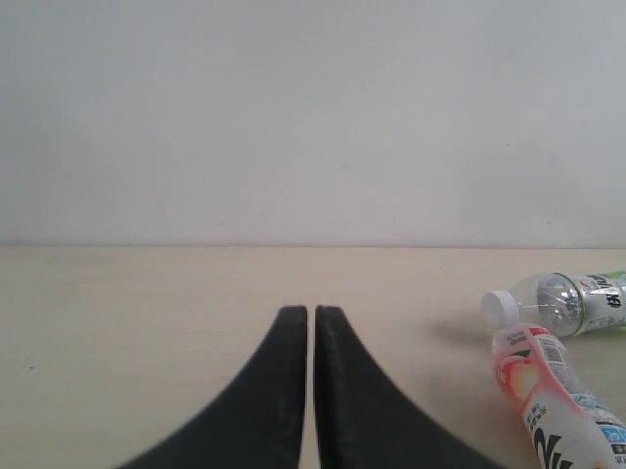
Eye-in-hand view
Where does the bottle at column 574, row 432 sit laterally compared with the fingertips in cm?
That's 15.3 centimetres right.
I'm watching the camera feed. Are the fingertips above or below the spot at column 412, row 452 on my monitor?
The fingertips appear above the spot at column 412, row 452 in the camera image.
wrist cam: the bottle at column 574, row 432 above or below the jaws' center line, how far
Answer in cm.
Looks like 14.9 centimetres down.
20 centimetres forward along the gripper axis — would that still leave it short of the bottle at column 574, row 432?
Nope
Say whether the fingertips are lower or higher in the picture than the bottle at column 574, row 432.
In the picture, the fingertips appear higher than the bottle at column 574, row 432.
